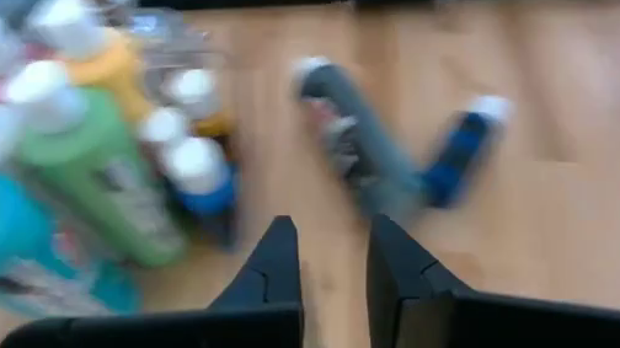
Comparing pixel <233, 38> and pixel <267, 261>, the more distant object is pixel <233, 38>.
Comparing how far pixel <603, 74> and pixel <380, 196> are from the camera, the farther is pixel <603, 74>.
Along the camera's viewing axis, pixel <482, 134> is 300 mm out.
The distance between the lens and pixel <587, 153> is 318 mm.
By my estimate, pixel <431, 19> is 420 mm from the camera.
